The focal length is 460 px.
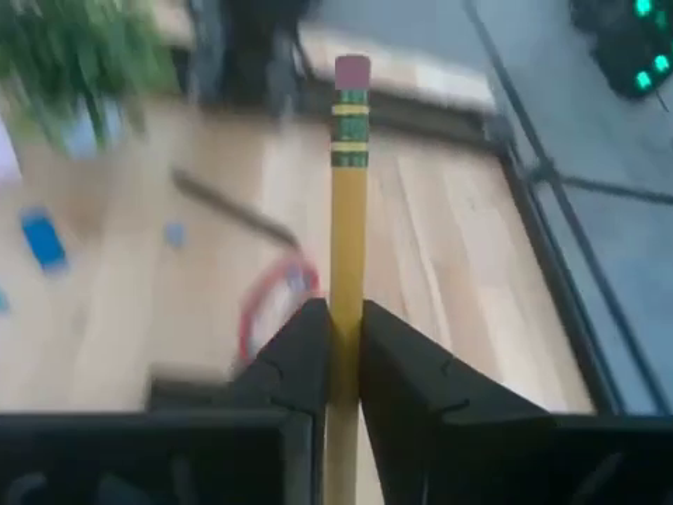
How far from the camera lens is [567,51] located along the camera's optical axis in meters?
3.096

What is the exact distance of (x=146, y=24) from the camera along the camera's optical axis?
359 millimetres

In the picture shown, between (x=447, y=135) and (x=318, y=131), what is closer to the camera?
(x=318, y=131)

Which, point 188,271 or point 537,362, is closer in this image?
point 188,271

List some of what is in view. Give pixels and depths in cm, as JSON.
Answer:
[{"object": "slim yellow pencil", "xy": [345, 211], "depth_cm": 9.8}]

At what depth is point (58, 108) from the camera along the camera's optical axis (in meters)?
0.340

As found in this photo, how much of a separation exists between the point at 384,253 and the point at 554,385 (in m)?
0.211

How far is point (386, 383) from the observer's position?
0.080 metres

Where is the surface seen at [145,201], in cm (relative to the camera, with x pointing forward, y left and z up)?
(41.8, 18.1, 4.8)

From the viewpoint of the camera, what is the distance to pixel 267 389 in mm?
64

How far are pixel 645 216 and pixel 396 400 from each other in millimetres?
2701

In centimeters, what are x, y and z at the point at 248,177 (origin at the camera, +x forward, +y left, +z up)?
(47.8, 9.3, 7.9)

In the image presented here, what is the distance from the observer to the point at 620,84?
302.5 centimetres

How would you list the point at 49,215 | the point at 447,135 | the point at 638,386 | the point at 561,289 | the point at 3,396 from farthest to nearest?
the point at 638,386, the point at 447,135, the point at 561,289, the point at 49,215, the point at 3,396

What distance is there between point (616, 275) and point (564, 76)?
58.35 inches

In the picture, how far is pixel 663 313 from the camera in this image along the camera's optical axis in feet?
6.433

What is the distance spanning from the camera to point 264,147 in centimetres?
51.0

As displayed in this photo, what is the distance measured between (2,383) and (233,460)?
1.168ft
